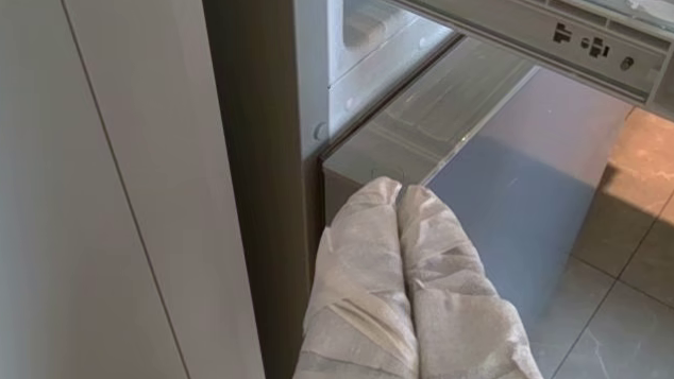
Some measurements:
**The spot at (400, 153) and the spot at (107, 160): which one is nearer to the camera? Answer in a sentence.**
Comparing the spot at (400, 153) with the spot at (107, 160), the nearer to the camera is the spot at (107, 160).

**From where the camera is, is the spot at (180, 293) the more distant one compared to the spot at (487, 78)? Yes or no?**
no

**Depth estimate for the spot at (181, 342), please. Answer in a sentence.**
Seen from the camera, the spot at (181, 342) lies at a depth of 0.389 metres.

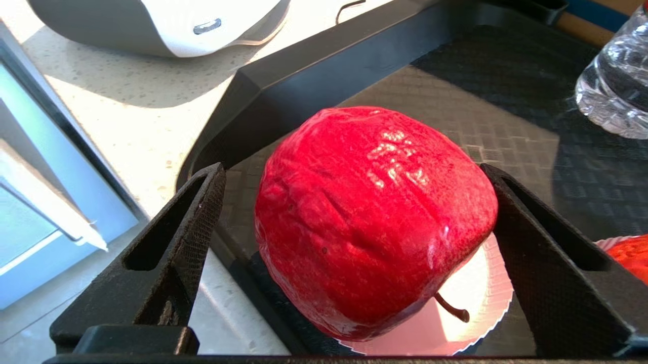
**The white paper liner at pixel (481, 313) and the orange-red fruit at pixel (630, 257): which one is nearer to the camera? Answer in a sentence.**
Comparing the white paper liner at pixel (481, 313) with the orange-red fruit at pixel (630, 257), the nearer to the camera is the orange-red fruit.

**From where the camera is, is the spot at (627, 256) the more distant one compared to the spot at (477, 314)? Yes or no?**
no

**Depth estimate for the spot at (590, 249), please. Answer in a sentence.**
Seen from the camera, the spot at (590, 249) lies at a depth of 0.078 metres.

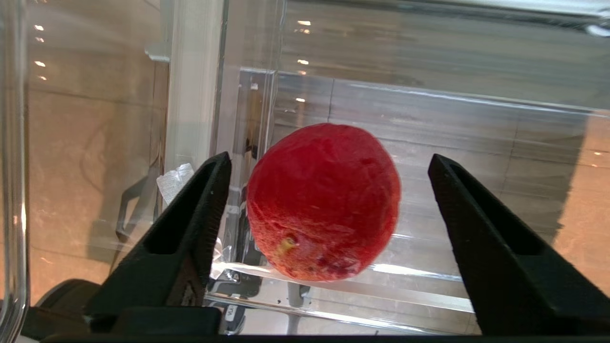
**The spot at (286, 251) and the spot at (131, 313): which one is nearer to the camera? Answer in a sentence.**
Comparing the spot at (286, 251) with the spot at (131, 313), the nearer to the camera is the spot at (131, 313).

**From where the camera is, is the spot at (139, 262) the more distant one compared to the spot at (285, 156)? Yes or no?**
no

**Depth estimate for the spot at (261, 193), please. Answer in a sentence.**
Seen from the camera, the spot at (261, 193) lies at a depth of 0.129 metres.

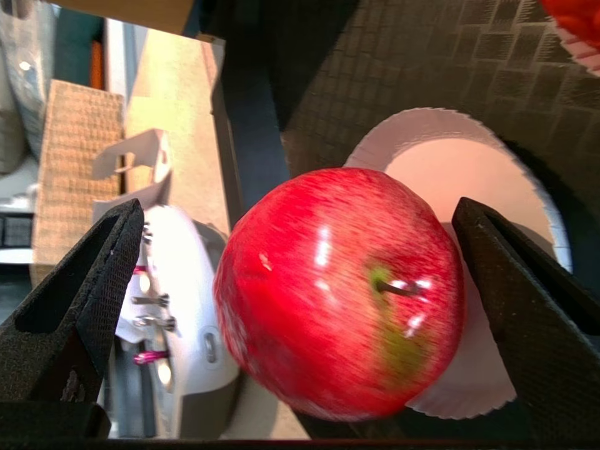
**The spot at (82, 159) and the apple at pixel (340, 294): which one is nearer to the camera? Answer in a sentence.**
Comparing the spot at (82, 159) with the apple at pixel (340, 294), the nearer to the camera is the apple at pixel (340, 294).

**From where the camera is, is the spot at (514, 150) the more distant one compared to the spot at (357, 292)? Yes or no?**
yes

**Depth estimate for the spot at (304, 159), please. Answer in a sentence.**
Seen from the camera, the spot at (304, 159) lies at a depth of 0.225 metres.

